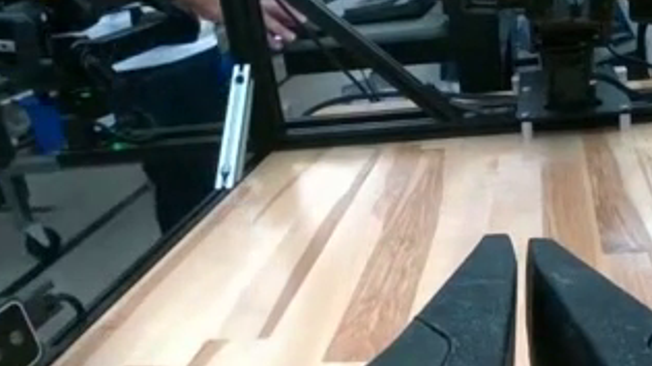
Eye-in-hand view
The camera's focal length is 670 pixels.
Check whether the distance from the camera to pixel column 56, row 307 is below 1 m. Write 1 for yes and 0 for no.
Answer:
1
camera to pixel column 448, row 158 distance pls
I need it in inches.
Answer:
About 28.0 in
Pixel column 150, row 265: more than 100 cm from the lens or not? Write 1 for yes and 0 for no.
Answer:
0
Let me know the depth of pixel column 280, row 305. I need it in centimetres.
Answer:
About 50.0 cm
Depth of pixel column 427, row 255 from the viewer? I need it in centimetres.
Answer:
About 52.3 cm
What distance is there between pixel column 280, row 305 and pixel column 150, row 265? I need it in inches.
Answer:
About 6.0 in
